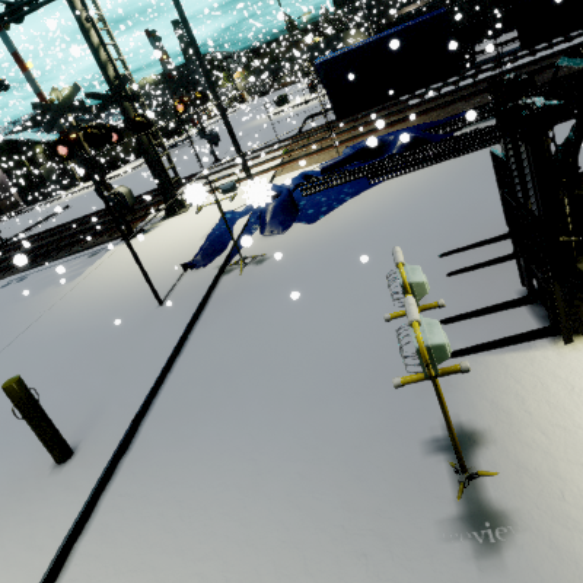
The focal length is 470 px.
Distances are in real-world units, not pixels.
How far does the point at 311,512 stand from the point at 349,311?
120 inches

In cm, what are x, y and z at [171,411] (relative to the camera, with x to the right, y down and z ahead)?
(-151, 148, 600)

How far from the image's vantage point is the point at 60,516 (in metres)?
4.83

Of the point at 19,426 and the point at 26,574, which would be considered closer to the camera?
the point at 26,574

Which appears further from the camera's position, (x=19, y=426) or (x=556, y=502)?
(x=19, y=426)

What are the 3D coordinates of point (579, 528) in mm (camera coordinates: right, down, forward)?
(1827, 1484, 3113)

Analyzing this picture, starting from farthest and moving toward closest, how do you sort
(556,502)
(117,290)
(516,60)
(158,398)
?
1. (516,60)
2. (117,290)
3. (158,398)
4. (556,502)

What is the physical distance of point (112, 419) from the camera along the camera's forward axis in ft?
19.9

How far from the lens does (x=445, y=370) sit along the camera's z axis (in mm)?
2776

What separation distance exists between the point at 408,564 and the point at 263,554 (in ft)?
3.73

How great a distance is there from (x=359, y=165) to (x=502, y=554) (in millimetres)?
11003

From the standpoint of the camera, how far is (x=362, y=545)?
356cm

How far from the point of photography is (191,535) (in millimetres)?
4224

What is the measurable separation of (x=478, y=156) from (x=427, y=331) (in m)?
8.96

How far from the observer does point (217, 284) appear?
9.28 m

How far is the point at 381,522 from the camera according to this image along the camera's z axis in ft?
12.0

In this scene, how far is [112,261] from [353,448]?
11.3m

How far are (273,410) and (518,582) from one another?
2802 millimetres

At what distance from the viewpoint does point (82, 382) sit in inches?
290

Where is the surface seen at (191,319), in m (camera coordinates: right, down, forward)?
(-1.69, 0.45, 7.96)

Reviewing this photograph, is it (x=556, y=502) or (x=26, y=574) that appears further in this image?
(x=26, y=574)

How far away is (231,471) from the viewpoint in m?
4.69

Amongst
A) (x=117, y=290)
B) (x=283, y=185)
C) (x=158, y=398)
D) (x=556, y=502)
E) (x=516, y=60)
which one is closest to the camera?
(x=556, y=502)
